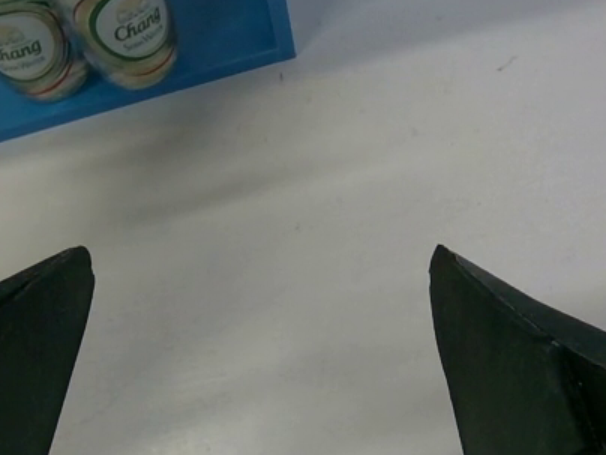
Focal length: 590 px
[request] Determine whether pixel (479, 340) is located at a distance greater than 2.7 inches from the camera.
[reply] yes
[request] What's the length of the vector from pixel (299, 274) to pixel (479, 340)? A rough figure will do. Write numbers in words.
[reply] eight inches
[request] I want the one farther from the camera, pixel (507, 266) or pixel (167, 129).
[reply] pixel (167, 129)
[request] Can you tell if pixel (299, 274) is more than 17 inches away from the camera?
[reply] no
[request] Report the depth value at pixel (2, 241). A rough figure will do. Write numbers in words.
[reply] fourteen inches
